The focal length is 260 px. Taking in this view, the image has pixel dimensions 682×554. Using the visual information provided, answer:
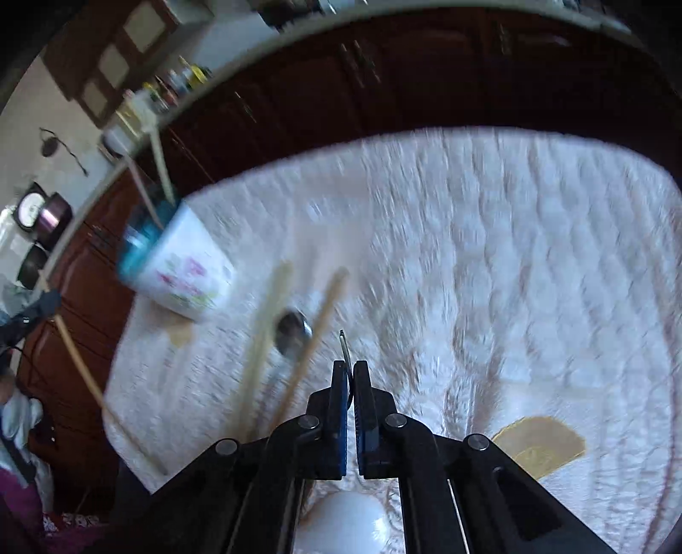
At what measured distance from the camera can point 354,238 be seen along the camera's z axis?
0.811 ft

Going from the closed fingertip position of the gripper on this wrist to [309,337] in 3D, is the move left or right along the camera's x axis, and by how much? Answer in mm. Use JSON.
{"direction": "left", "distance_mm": 29}

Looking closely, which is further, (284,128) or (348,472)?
(284,128)

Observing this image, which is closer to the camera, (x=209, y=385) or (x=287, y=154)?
(x=209, y=385)

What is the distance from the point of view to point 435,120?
626 millimetres

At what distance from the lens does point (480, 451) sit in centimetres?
6.2

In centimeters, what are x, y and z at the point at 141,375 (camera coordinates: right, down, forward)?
(-29.0, 10.3, 28.6)

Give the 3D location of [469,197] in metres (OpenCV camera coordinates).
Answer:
(0.112, -0.095, 0.203)

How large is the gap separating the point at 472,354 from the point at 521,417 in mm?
57

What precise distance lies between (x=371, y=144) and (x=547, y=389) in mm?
275

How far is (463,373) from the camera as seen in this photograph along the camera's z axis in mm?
157

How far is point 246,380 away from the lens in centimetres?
22.1

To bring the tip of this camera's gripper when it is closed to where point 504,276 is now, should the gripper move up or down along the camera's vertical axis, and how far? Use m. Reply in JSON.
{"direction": "up", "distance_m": 0.058}

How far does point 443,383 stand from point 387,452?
103 mm

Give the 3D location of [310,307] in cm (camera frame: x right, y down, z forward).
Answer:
(-2.9, 0.4, 23.3)

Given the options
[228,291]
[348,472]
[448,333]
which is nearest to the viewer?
[348,472]

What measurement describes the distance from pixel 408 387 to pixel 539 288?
126mm

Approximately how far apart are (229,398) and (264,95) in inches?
34.78

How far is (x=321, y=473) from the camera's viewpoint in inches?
2.68

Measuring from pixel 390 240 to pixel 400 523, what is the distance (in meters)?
0.223

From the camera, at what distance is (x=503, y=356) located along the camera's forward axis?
0.493 feet

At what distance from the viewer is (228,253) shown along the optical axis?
1.093 feet

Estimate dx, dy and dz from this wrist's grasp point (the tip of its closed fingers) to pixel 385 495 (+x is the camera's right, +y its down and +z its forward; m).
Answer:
(0.025, 0.085, 0.004)

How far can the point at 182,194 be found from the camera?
1101 millimetres

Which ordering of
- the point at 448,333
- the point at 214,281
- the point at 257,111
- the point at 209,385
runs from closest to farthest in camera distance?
the point at 448,333
the point at 209,385
the point at 214,281
the point at 257,111

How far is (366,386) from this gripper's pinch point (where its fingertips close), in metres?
0.030

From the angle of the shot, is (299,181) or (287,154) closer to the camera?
(299,181)
